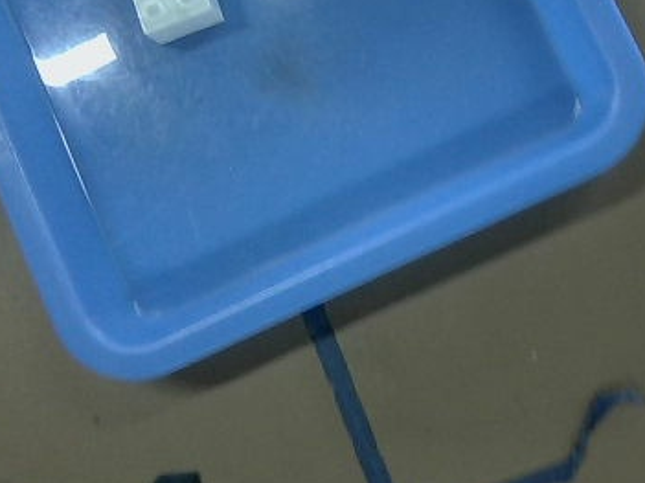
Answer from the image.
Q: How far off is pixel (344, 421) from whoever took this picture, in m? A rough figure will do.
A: Around 0.38 metres.
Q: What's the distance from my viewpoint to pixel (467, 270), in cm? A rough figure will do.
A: Around 37 centimetres.
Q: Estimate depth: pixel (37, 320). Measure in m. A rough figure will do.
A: Around 0.40 metres.
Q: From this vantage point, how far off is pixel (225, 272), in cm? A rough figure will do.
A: Around 39 centimetres.
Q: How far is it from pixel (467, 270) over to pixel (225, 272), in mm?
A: Around 108 millimetres.
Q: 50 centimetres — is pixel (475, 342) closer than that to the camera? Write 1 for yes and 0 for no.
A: 1
